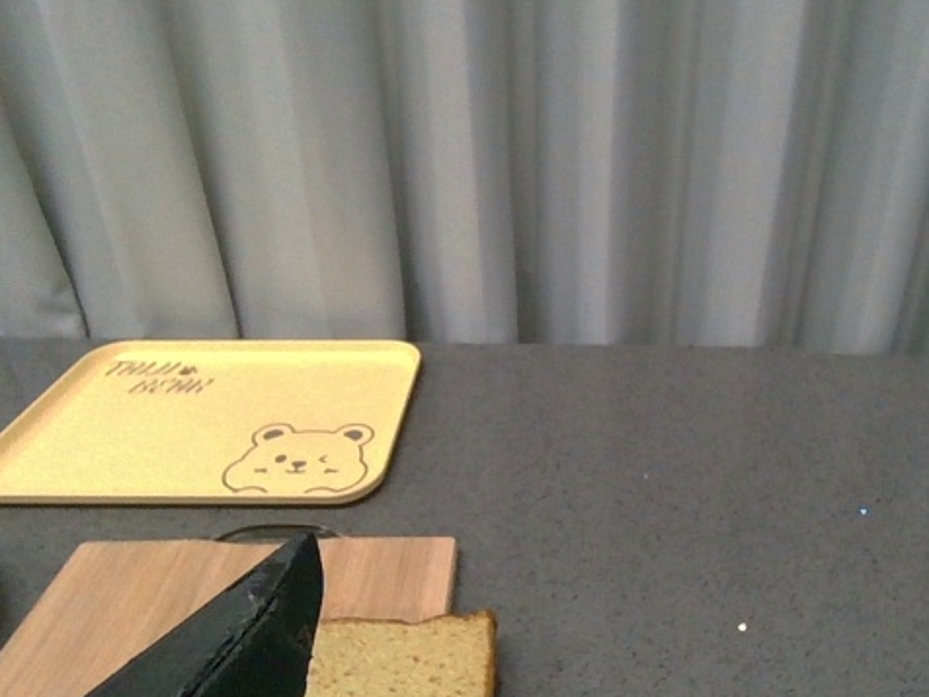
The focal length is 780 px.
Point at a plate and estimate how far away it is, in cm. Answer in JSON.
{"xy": [157, 422], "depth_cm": 63.3}
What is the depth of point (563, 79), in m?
0.663
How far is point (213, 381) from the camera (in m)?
0.688
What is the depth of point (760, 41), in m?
0.622
